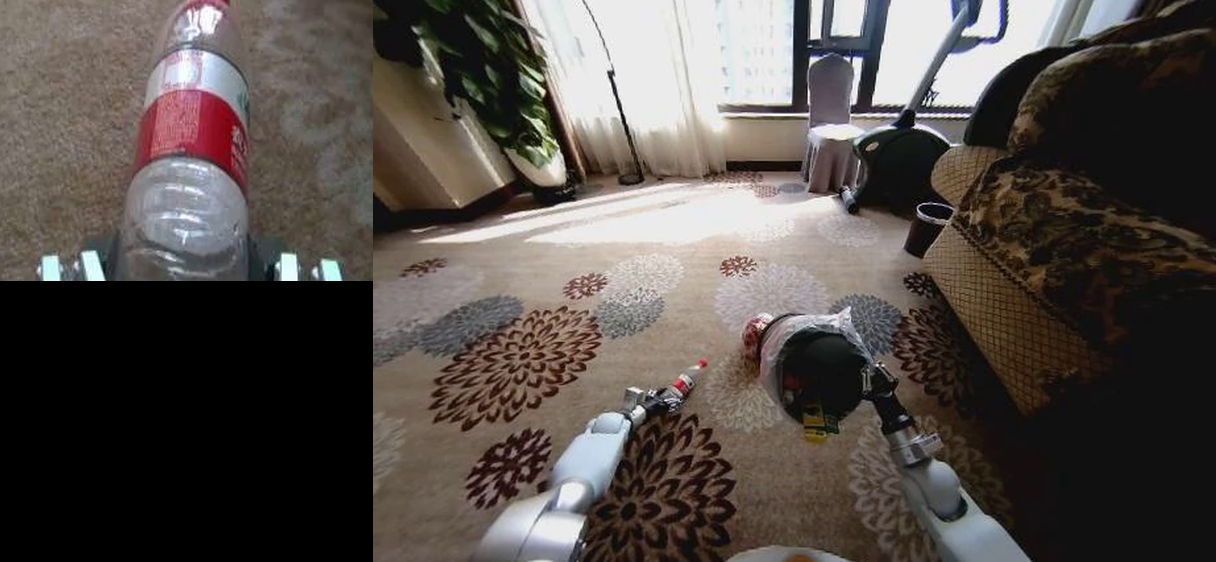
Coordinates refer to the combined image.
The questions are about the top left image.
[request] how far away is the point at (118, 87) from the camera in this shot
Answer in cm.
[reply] 29.3 cm
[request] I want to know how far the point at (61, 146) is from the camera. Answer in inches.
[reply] 10.5 in
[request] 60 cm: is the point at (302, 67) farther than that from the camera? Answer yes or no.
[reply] no
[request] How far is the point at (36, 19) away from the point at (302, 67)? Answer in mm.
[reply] 205 mm
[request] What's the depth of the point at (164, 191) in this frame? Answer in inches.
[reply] 7.3 in
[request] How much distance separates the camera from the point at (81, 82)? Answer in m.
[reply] 0.295 m
